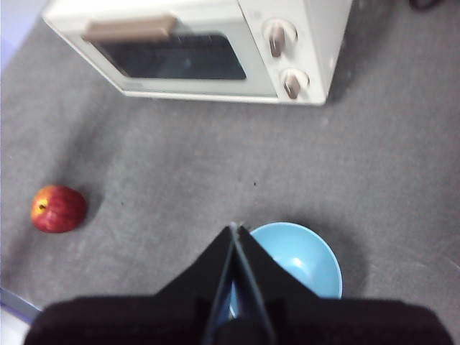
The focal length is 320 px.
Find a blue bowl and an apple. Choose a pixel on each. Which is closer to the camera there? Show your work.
Blue bowl: at (302, 262), depth ≈ 38.0 cm
Apple: at (58, 208), depth ≈ 48.4 cm
Depths: 38.0 < 48.4
Closer: blue bowl
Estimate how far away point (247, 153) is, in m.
0.477
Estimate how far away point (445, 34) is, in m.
0.445
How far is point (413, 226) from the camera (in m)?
0.362
